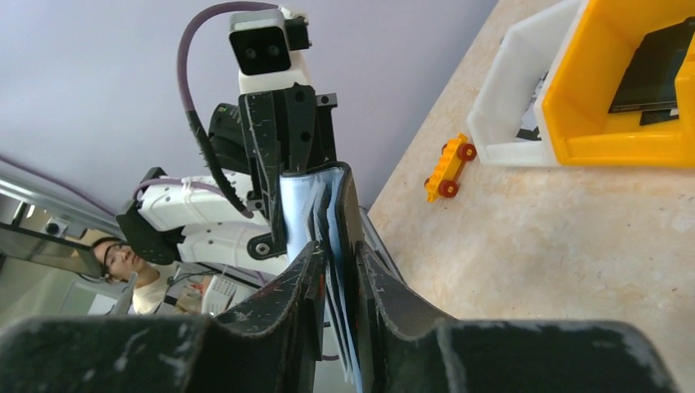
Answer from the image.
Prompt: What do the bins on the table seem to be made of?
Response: Plastic

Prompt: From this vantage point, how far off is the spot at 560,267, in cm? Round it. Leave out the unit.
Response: 34

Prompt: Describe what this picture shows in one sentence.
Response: Two robot grippers hold a thin, layered item with a dark cover beside a table with a small toy car and white and yellow bins, while a person is visible in the background.

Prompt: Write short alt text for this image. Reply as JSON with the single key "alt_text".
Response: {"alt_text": "Robot arms gripping a thin layered item next to a table with a toy car and open bins"}

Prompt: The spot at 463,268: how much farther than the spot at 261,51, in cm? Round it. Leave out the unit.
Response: 19

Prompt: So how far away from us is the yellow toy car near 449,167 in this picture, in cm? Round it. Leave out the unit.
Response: 55

